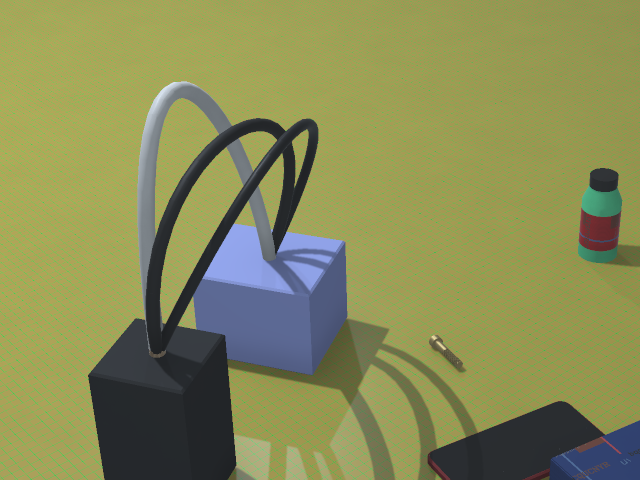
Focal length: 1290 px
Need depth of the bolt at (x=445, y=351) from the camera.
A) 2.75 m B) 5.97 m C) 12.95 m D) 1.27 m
D
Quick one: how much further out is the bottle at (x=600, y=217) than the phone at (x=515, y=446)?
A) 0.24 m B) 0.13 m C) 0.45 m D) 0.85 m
A
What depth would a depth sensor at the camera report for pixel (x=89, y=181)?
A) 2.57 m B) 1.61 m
B
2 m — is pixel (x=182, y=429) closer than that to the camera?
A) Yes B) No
A
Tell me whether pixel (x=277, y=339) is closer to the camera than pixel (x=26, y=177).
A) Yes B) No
A
